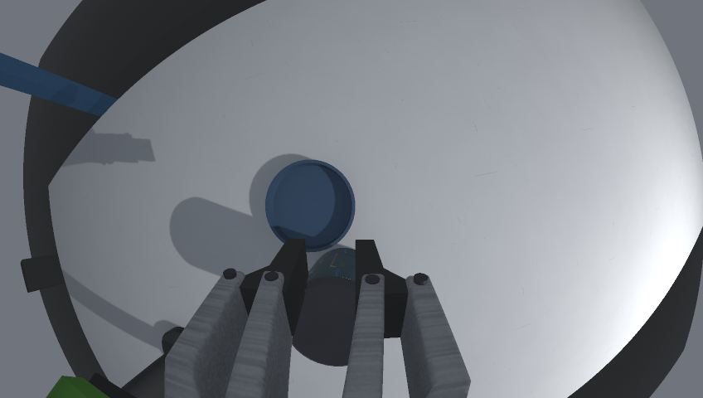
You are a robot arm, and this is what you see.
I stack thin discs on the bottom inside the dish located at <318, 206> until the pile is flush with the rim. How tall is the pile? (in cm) 1.2 cm
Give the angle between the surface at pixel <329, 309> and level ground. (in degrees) 0°
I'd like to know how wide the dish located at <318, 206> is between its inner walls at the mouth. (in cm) 8.8 cm
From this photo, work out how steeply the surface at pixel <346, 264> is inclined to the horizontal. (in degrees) 90°
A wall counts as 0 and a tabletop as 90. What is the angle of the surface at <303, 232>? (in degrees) 90°
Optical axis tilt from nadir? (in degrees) 3°
